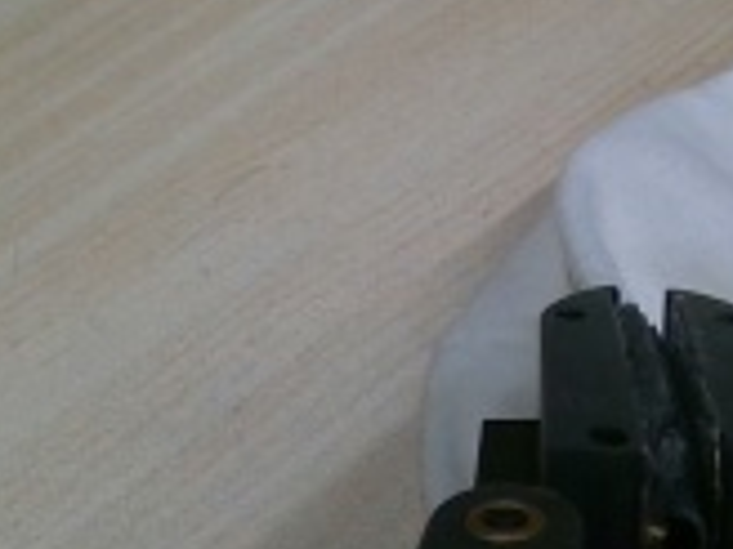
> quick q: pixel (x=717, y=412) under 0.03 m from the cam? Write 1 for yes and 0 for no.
0
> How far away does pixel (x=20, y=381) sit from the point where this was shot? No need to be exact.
0.14 m
